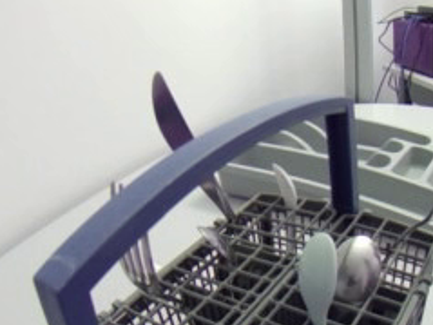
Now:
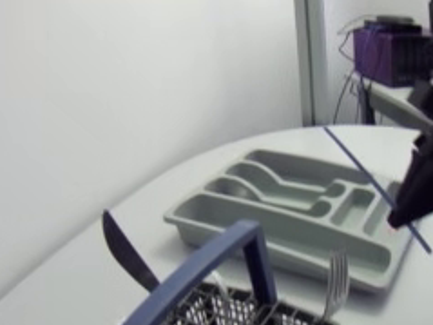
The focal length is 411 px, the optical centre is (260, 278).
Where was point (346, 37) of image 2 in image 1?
[387, 26]
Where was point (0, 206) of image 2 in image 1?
[22, 145]
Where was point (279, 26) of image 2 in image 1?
[321, 8]
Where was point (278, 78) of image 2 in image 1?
[318, 61]
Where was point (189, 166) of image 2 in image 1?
hidden
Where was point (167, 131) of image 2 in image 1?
[206, 94]
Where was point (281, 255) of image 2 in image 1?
hidden
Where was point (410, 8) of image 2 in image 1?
out of view
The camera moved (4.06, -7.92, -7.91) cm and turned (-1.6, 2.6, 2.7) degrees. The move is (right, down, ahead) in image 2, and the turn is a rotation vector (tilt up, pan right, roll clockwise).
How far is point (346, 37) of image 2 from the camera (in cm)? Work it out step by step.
In image 1: (387, 26)
Lens distortion: too large to triangulate
Depth by eye ≈ 146.3 cm
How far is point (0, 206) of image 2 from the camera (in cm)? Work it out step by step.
In image 1: (22, 145)
Lens distortion: too large to triangulate
Depth by eye ≈ 59.1 cm
